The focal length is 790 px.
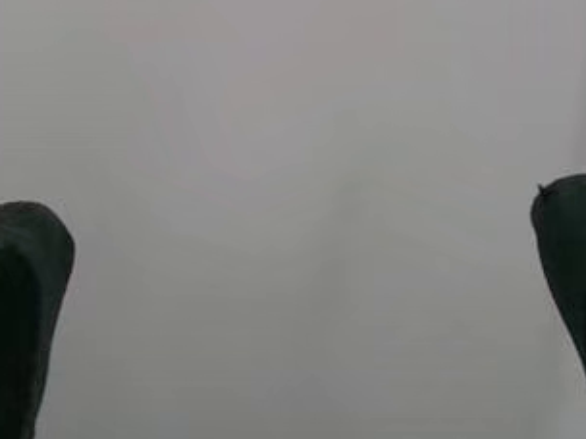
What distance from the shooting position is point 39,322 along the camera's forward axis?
8.6 cm

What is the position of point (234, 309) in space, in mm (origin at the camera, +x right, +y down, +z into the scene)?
(-57, 86, 772)

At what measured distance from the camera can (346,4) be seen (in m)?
0.755

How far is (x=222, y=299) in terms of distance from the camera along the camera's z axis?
77.6cm

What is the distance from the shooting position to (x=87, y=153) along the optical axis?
805mm

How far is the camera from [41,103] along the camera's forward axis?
81.8cm

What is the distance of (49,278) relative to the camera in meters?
0.090

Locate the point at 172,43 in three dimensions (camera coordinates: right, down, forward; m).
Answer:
(-0.123, -0.179, 0.784)

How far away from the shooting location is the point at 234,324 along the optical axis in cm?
77.1

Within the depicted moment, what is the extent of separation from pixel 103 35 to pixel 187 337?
322 mm

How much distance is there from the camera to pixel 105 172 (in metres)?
0.801

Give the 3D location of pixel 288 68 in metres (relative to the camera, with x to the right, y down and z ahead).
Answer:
(-0.005, -0.148, 0.763)

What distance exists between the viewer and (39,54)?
2.688 feet
